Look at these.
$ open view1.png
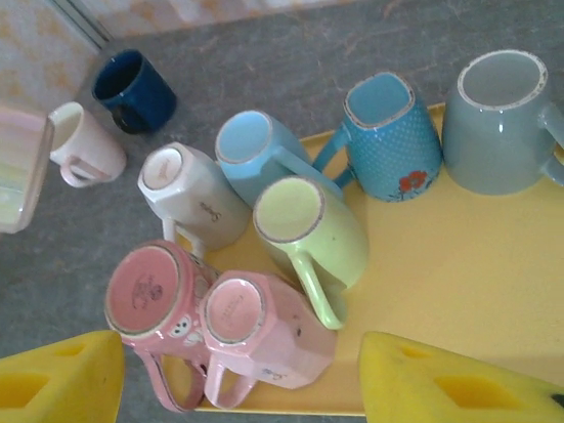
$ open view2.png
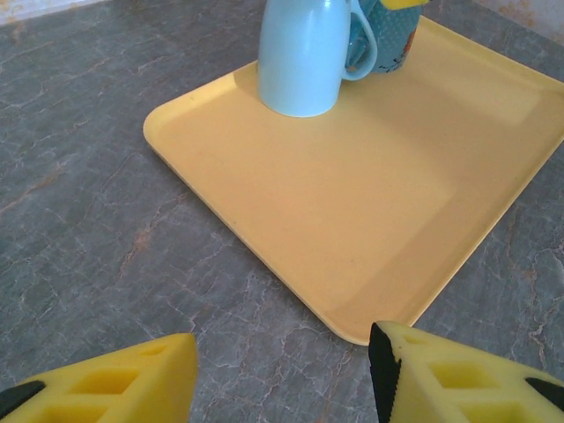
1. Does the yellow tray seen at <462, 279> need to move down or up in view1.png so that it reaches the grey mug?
up
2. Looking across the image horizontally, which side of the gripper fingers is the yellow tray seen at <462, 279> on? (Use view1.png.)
right
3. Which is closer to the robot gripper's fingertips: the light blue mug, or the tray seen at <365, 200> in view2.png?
the tray
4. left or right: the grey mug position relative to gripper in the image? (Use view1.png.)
right
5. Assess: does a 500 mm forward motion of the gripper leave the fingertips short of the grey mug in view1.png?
no
